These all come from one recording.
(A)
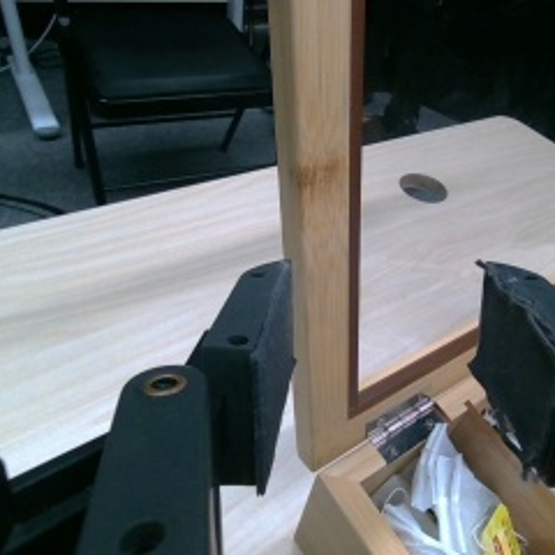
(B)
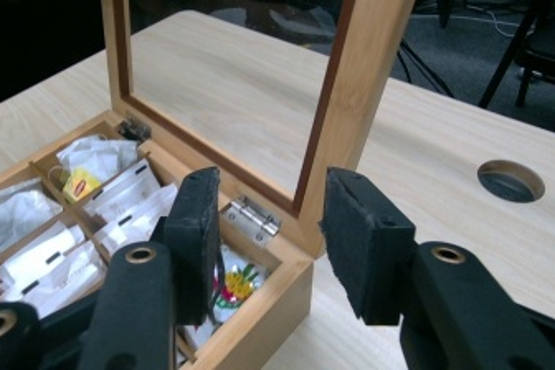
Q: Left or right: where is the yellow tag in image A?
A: right
